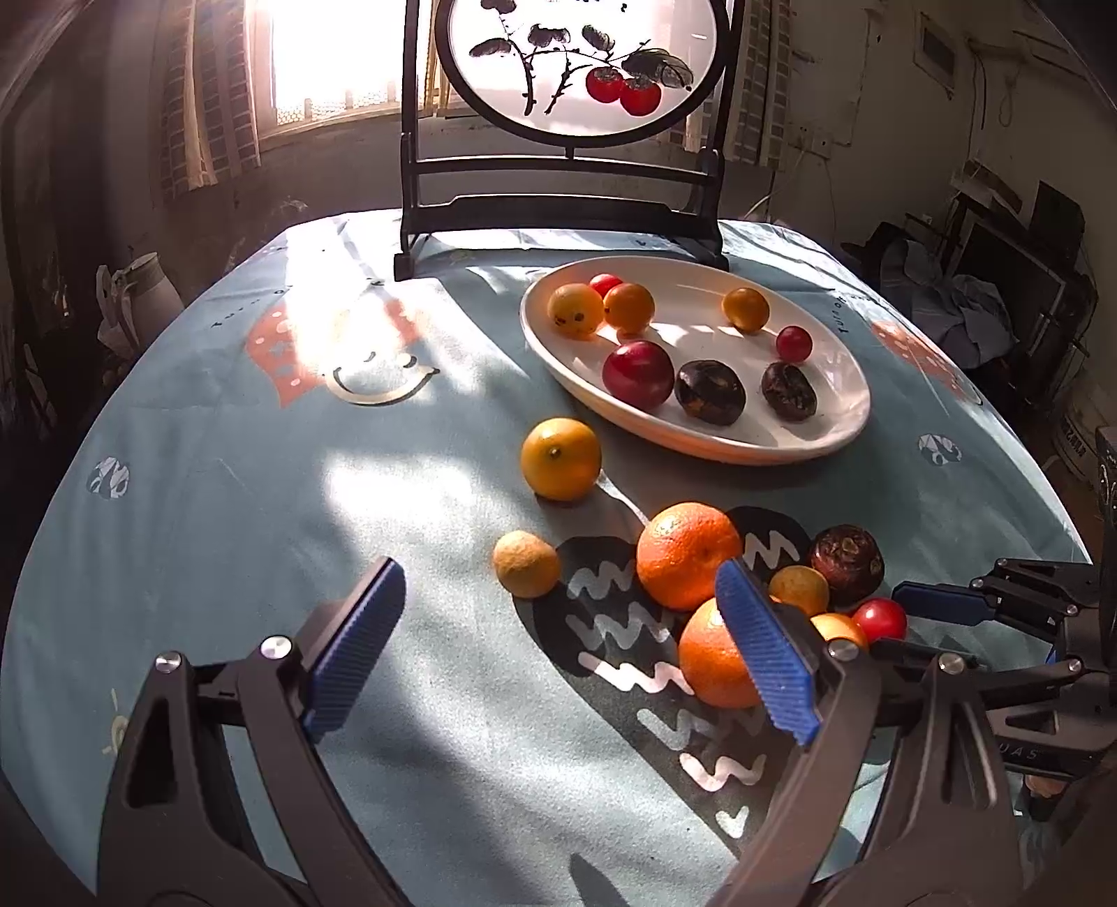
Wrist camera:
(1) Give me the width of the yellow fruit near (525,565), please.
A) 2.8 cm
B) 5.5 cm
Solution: A)
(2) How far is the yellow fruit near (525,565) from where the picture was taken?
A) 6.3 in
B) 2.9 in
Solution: A)
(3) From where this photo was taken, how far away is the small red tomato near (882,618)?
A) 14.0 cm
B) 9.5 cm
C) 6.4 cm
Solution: A)
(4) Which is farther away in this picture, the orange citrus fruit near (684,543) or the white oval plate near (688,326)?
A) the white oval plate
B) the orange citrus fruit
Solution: A)
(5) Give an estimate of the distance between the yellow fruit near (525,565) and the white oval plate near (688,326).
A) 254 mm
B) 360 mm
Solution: A)
